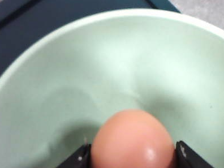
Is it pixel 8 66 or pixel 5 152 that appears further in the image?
pixel 8 66

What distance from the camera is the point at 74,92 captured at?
13.6 centimetres

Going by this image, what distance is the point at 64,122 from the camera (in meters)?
0.14

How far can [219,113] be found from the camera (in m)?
0.13

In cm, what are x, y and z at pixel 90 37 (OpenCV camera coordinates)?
(-0.9, -2.1, 11.8)

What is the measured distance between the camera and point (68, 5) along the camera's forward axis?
0.598 feet

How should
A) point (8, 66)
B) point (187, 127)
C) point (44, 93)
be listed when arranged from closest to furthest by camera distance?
1. point (44, 93)
2. point (187, 127)
3. point (8, 66)

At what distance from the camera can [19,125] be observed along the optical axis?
0.390 ft

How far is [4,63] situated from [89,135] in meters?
0.07

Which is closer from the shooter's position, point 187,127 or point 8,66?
point 187,127

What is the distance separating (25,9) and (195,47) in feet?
0.40

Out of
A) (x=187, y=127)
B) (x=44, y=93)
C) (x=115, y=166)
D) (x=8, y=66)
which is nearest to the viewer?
(x=115, y=166)

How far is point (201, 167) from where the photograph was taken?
9.6cm

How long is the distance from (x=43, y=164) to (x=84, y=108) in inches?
1.39

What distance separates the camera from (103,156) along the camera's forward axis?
106 mm

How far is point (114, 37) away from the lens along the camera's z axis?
0.12 meters

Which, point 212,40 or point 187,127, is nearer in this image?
point 212,40

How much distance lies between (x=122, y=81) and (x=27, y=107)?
0.05 metres

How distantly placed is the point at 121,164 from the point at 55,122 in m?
0.05

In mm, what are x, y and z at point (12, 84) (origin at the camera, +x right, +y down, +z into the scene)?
(-41, 0, 111)

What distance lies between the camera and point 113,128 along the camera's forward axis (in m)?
0.11

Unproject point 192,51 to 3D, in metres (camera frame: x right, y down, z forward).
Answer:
(0.039, -0.016, 0.120)

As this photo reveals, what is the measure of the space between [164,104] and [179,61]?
31 mm
